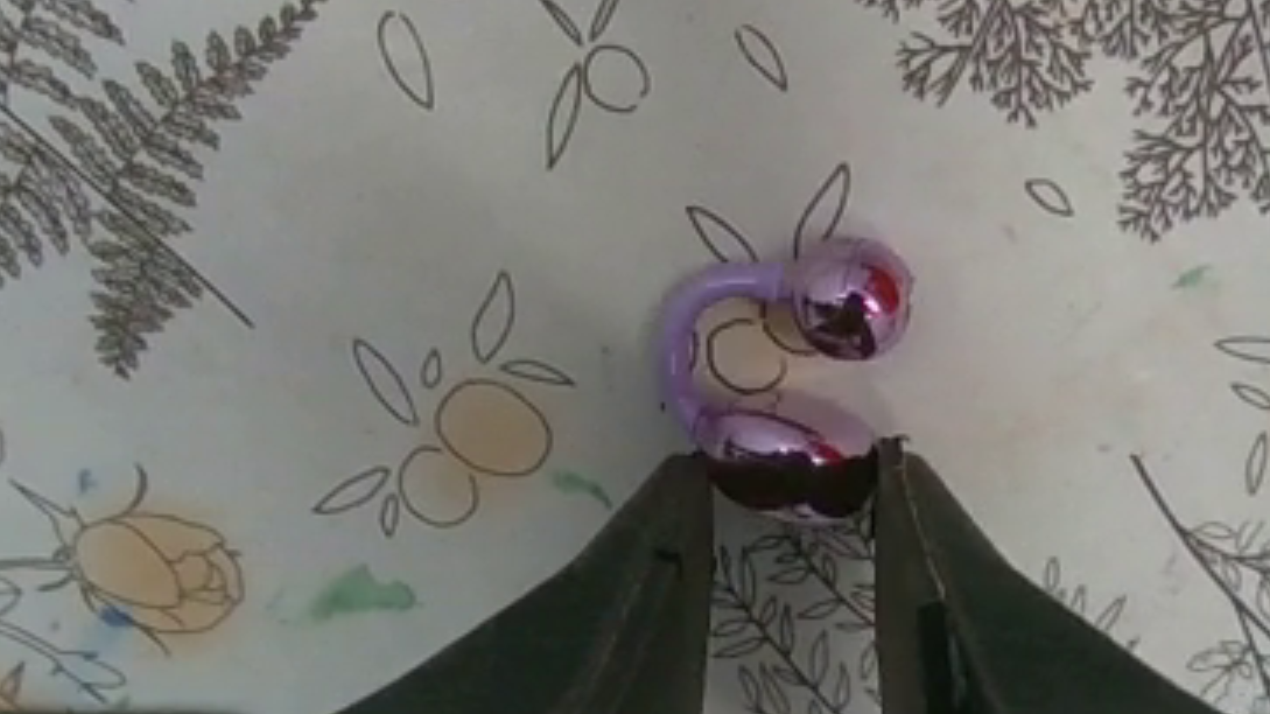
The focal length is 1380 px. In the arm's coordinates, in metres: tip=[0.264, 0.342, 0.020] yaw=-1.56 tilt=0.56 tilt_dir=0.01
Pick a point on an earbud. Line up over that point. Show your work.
Earbud: at (792, 463)
Going straight down, the gripper lands at: (793, 477)
Offset right in the image ≈ 0.000 m
Offset up in the image ≈ 0.002 m
Image right, in the arm's axes = (cos(yaw), sin(yaw)) = (cos(-1.56), sin(-1.56)) = (0.011, -1.000)
Image up, in the arm's axes = (-sin(yaw), cos(yaw)) = (1.000, 0.011)
Move = offset right × image right + offset up × image up = 0.000 × (0.011, -1.000) + 0.002 × (1.000, 0.011) = (0.002, 0.000) m
Goal = tip + move = (0.264, 0.342) + (0.002, 0.000) = (0.266, 0.342) m
Length of the move = √(0.002² + 0.000²) = 0.002 m
Lined up before the move (within 0.02 m)? 0.002 < 0.02, so yes
